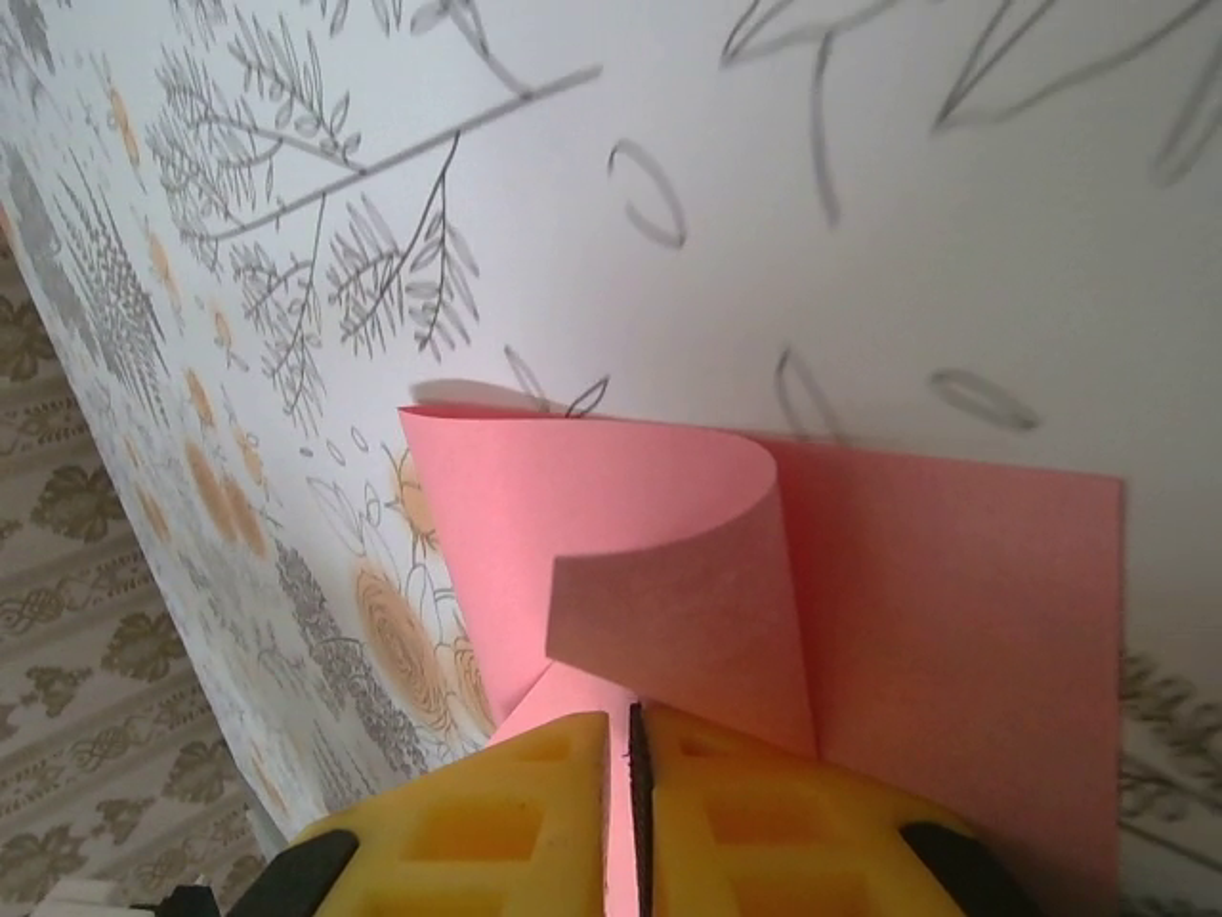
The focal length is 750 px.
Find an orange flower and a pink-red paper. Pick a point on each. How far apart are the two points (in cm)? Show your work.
Orange flower: pixel (401, 644), depth ≈ 16.3 cm
Pink-red paper: pixel (948, 593), depth ≈ 5.6 cm
Offset across the image ≈ 7.9 cm
Depth offset = 16.3 − 5.6 = 10.7 cm
Straight-line distance = √(offset across the image² + depth offset²) = √(7.9² + 10.7²) = 13.3 cm
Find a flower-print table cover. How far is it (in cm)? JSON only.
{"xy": [888, 224], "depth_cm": 5.0}
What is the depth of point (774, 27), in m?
0.051
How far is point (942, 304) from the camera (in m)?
0.049
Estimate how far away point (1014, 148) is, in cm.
4.3
